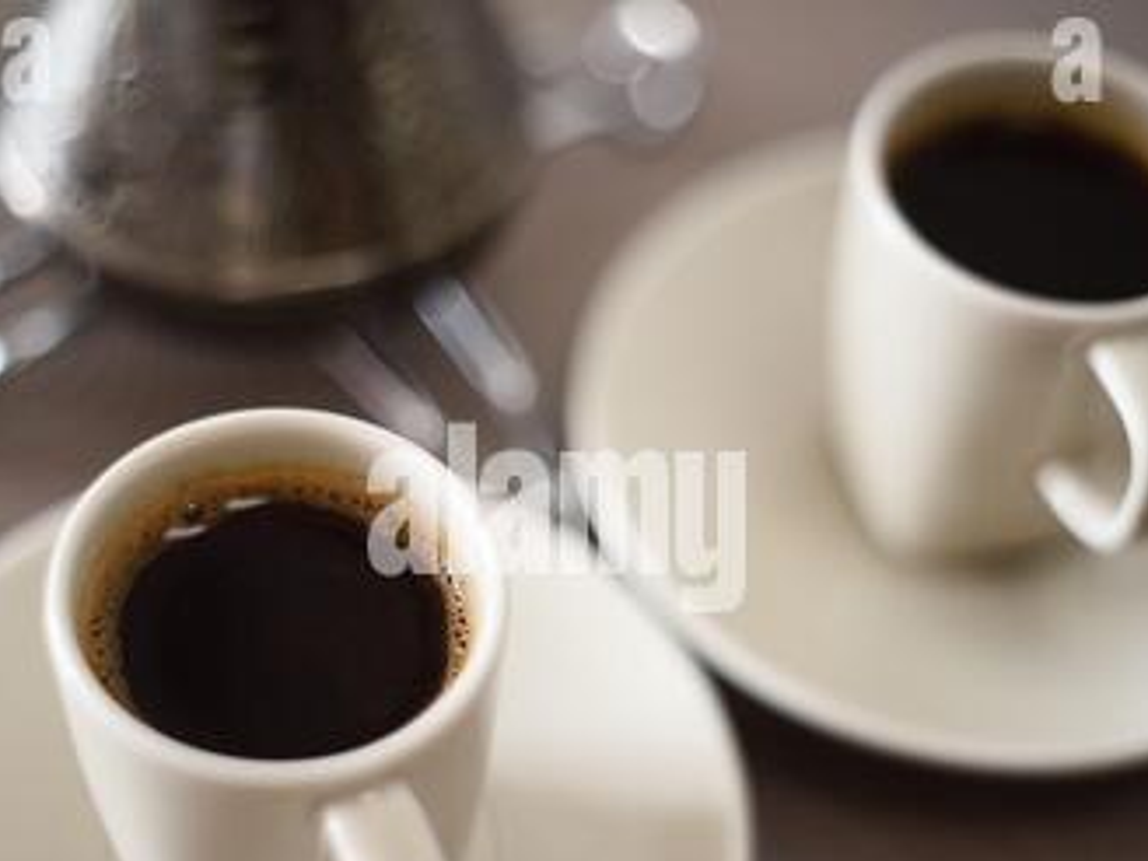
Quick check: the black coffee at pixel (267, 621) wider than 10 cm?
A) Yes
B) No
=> B
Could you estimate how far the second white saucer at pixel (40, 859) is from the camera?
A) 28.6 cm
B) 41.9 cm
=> B
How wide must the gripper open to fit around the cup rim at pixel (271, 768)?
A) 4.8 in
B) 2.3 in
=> B
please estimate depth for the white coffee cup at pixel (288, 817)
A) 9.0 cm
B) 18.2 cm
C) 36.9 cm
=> C
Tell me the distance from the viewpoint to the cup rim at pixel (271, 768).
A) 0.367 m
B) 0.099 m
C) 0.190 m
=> A
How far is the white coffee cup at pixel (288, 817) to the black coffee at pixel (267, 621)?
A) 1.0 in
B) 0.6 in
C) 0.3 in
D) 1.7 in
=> D
